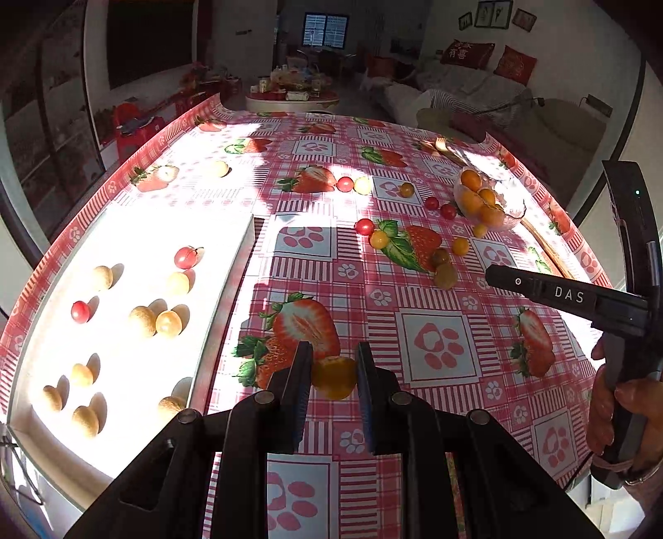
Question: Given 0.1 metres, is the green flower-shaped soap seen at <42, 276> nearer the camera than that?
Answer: There isn't a green flower-shaped soap in this view.

Question: Say the depth of the yellow cherry tomato seen at <334, 378>. Answer in a sentence.
Answer: It's roughly 0.107 metres from the lens.

Question: does the camera sit more than 0.14 metres from the spot at pixel <233, 314>
Answer: Yes.

Question: Where along the depth axis is the spot at pixel <409, 152>, counting from the camera? Tell me briefly.
Answer: Around 0.463 metres.

Question: Point to a white tray, then give the depth in metres.
Answer: <232, 282>, 0.192 metres

